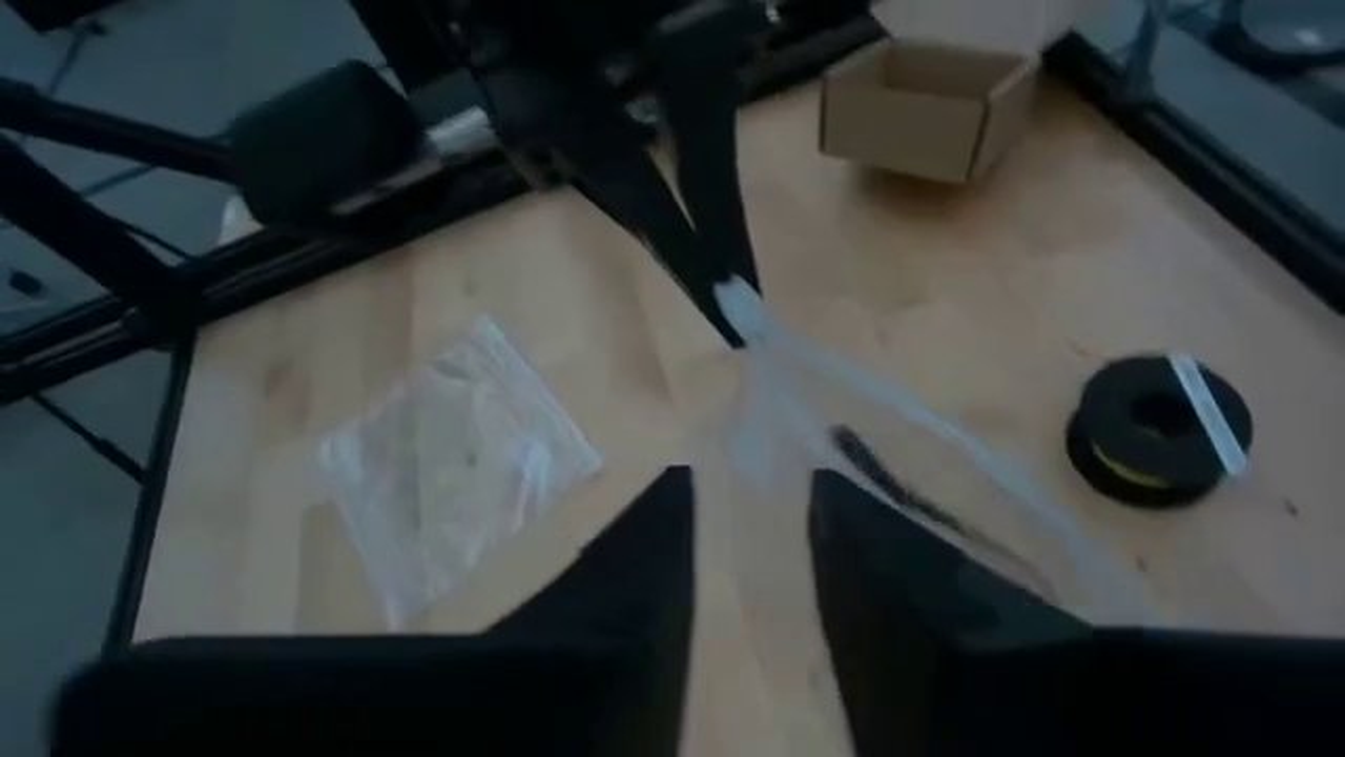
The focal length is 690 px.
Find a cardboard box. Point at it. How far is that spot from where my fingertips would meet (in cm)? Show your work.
Where the fingertips would meet: at (745, 498), depth ≈ 10.9 cm
Cardboard box: at (927, 101), depth ≈ 40.0 cm
Forward = object depth - fingertip depth = 40.0 - 10.9 = 29.1 cm
Right of the fingertips ≈ 13.6 cm
Down from the fingertips ≈ -18.3 cm
Straight-line distance = sqrt(forward^2 + right^2 + down^2) = sqrt(29.1^2 + 13.6^2 + (-18.3)^2) = 37.0 cm
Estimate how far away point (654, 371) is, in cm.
43.9
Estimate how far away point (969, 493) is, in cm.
34.8
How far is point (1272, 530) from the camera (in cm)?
30.5
